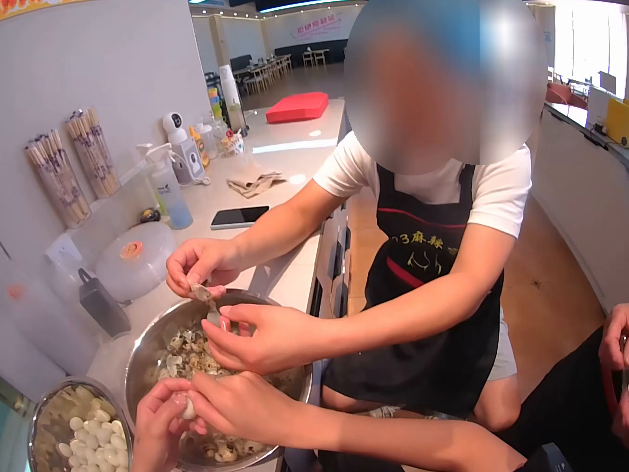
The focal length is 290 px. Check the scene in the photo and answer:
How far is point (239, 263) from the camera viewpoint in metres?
0.407

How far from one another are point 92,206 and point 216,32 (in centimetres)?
847.2

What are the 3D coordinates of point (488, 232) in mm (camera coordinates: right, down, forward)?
(267, -2, 381)

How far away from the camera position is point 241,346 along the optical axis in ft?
0.859

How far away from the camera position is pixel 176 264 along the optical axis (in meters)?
0.327

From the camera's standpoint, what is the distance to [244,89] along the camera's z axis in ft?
21.164

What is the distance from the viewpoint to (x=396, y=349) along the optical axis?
673 millimetres

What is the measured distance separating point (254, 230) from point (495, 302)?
0.631 metres

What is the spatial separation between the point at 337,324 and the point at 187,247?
21.6cm

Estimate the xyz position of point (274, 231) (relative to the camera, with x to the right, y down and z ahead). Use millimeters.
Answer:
(-72, -9, 516)

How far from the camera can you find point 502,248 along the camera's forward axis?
1.176ft

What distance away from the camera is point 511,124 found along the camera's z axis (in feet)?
4.911

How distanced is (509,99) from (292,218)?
185.5 centimetres

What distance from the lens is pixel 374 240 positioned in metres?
2.075

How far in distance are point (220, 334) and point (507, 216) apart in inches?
17.19

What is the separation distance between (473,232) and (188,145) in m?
0.930

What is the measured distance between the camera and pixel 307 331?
27.7 cm

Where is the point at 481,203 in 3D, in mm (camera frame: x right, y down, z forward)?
(274, -51, 407)
